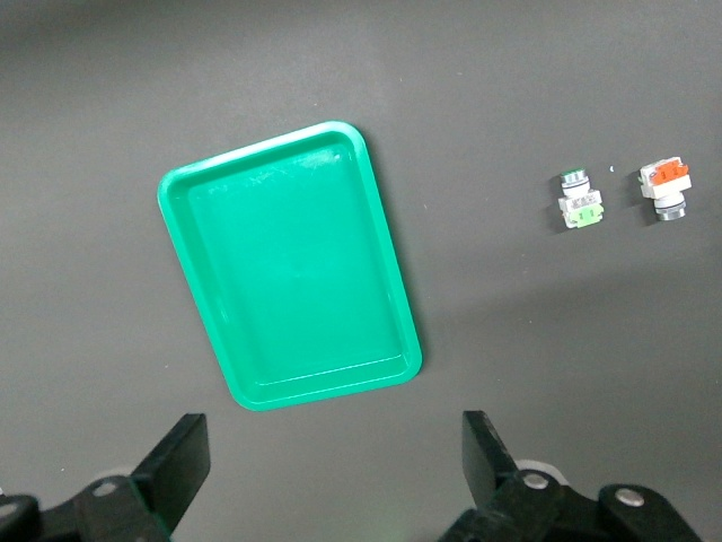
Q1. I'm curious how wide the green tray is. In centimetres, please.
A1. It measures about 26.0 centimeters.

